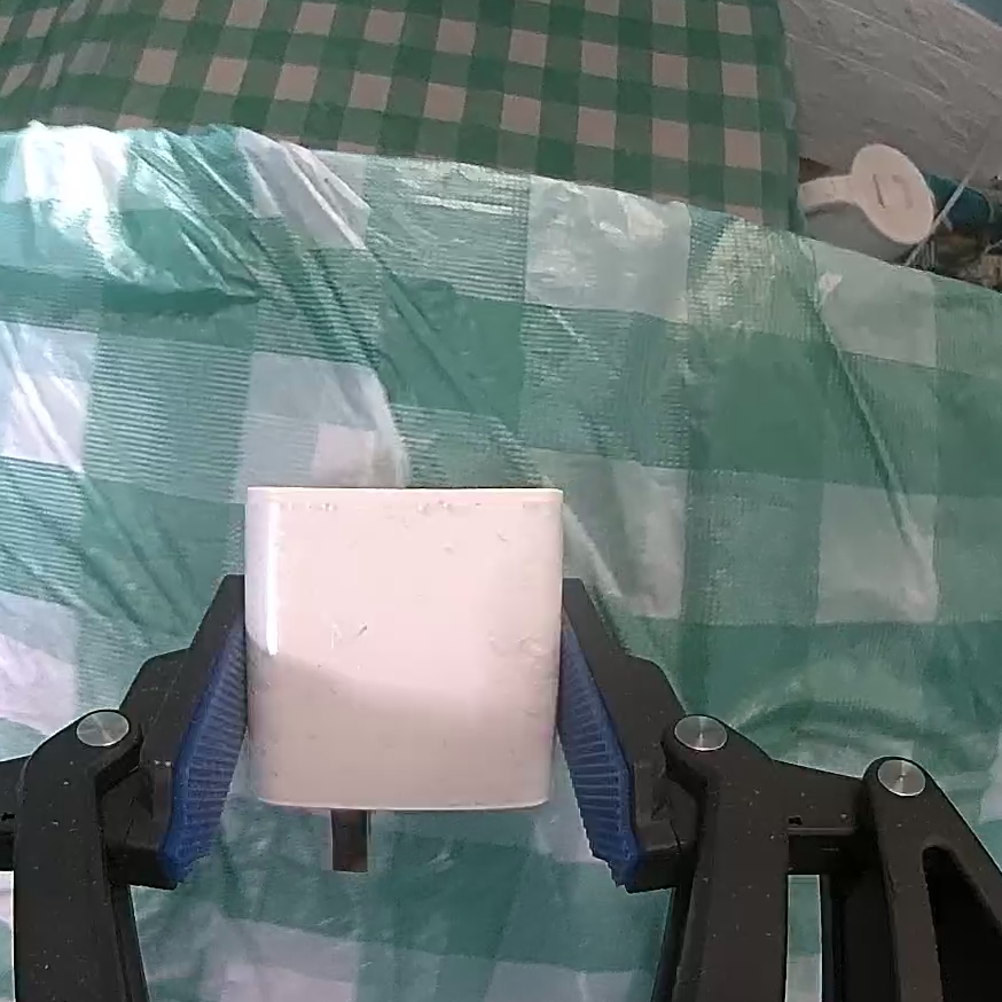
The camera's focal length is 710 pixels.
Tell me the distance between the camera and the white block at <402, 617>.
9.9 cm
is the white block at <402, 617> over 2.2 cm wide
yes
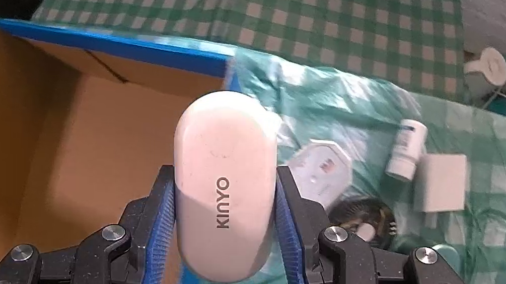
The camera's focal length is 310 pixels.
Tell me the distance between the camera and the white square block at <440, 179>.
21.1 cm
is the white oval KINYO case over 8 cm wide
no
